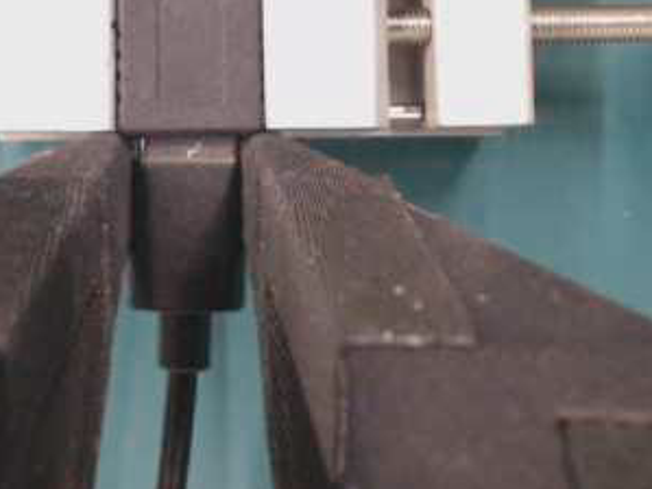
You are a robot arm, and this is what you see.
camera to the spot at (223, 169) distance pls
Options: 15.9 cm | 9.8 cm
15.9 cm
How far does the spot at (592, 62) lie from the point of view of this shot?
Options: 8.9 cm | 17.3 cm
17.3 cm
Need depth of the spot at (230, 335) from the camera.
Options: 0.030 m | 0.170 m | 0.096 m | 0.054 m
0.170 m
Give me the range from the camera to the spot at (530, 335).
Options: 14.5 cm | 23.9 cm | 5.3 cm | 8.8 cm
8.8 cm
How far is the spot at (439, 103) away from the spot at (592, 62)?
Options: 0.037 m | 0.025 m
0.037 m
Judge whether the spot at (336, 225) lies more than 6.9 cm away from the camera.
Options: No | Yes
Yes
